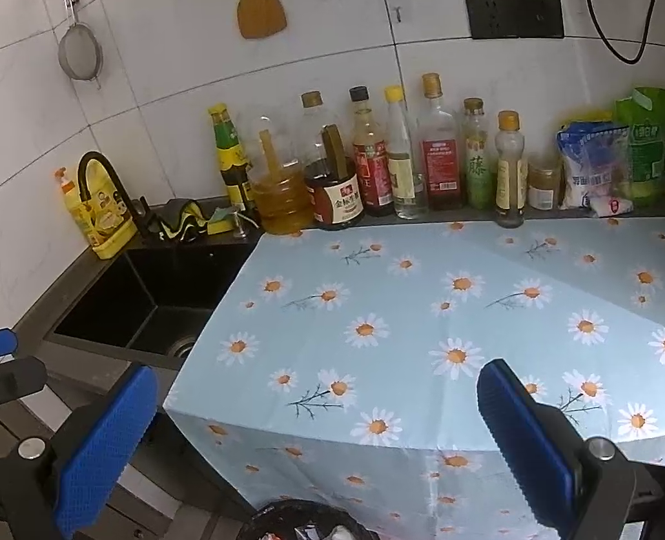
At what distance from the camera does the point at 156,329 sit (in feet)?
3.062

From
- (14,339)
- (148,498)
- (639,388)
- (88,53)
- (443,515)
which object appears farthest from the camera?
(148,498)

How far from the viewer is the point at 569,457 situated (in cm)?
6.8

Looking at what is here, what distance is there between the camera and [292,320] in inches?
23.00

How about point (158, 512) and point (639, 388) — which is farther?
point (158, 512)

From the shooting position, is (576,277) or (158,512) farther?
(158,512)

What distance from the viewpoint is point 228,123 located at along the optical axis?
2.403 ft

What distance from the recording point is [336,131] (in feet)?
2.116

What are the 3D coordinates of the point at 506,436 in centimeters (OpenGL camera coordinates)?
(4.6, -4.4, -9.2)

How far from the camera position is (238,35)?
649 millimetres

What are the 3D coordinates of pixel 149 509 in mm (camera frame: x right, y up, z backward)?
(-582, -787, -1020)

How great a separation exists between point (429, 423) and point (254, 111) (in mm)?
655

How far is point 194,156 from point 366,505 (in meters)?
0.798

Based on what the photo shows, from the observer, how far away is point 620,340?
407mm

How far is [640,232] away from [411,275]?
43.3 centimetres

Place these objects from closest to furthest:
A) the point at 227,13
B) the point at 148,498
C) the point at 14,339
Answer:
the point at 14,339, the point at 227,13, the point at 148,498

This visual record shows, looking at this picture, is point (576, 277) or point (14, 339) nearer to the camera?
point (14, 339)

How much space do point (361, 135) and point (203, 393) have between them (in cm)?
49.6

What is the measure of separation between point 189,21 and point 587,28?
75.2 centimetres

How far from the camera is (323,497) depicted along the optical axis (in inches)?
23.86

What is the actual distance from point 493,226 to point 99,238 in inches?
34.46

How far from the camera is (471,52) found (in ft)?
1.905

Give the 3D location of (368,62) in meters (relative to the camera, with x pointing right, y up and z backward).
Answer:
(0.067, 0.369, -0.638)
